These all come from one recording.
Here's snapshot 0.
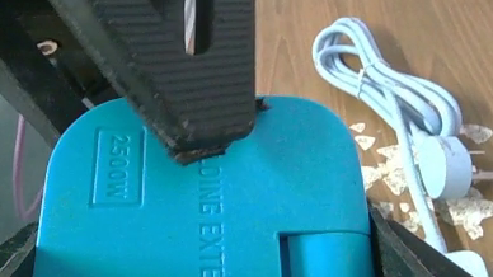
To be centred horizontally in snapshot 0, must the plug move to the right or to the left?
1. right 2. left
2. left
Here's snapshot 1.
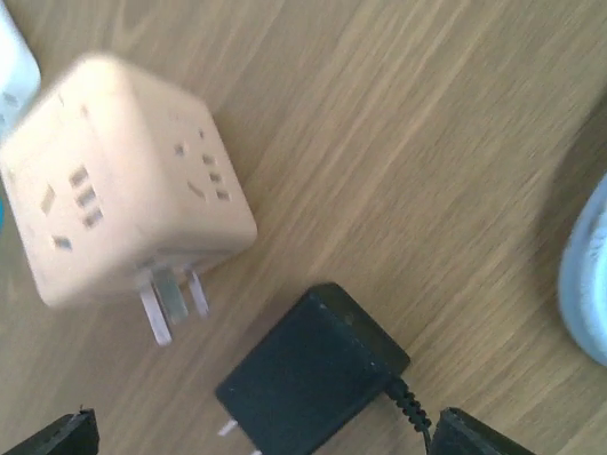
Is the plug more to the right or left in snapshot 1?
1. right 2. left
2. left
